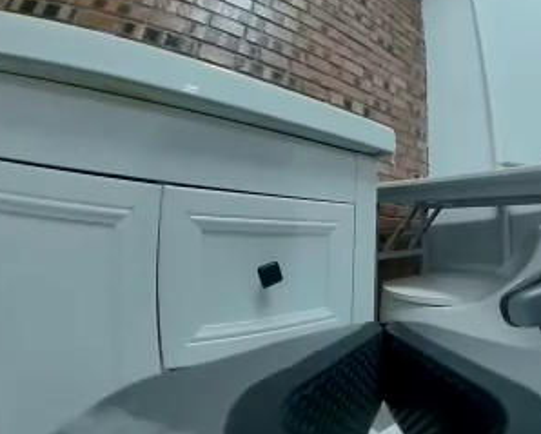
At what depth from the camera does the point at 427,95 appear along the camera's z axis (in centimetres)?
114.2

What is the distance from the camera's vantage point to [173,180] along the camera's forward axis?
13.80 inches

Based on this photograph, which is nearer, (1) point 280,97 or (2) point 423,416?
(2) point 423,416

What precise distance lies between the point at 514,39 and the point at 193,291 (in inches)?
57.16

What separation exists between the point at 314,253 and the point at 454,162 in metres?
1.000

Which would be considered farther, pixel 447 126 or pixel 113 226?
pixel 447 126

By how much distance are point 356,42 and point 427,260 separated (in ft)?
3.336

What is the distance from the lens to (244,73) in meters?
0.817

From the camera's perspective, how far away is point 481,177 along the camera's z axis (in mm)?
448

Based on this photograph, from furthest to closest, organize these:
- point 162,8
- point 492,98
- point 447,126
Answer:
point 447,126 > point 492,98 > point 162,8

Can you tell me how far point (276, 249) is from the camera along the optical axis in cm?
40.1

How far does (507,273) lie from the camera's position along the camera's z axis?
0.700 meters

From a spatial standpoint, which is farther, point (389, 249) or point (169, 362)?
point (389, 249)

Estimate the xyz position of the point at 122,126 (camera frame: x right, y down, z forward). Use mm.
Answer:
(-181, -101, 321)

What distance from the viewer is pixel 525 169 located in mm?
369

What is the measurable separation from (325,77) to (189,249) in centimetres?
84.3

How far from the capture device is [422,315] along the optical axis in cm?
65.6

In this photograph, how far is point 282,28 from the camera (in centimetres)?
84.8

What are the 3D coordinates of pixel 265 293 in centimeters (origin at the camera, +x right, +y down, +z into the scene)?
(-0.9, 10.7, 39.8)

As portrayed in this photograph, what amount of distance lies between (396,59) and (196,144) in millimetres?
1169

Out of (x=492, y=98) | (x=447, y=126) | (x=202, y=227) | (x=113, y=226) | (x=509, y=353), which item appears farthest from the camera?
(x=447, y=126)

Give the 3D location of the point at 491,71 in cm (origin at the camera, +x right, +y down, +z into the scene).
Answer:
(93.4, -64.4, 82.8)

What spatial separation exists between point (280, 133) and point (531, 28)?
127.4cm
